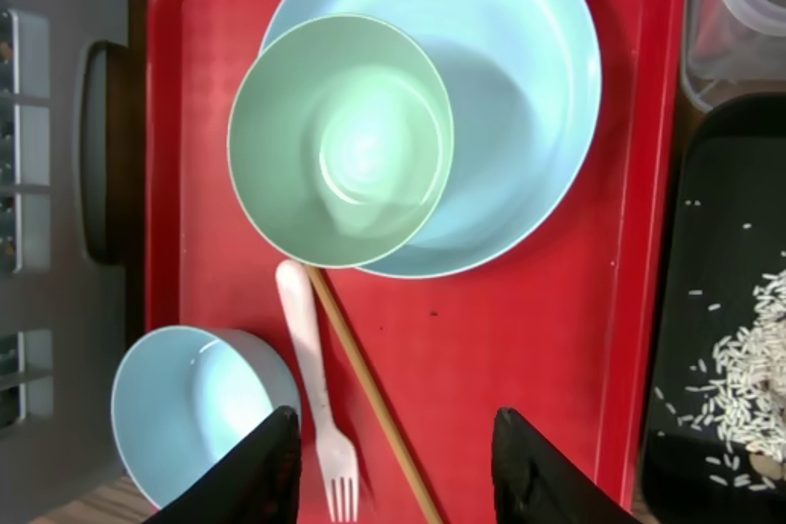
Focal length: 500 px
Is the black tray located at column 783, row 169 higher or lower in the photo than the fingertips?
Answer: higher
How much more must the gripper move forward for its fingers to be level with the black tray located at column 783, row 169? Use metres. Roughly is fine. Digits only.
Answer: 0.14
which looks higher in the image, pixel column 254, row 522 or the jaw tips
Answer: the jaw tips
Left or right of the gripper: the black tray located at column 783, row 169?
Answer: right
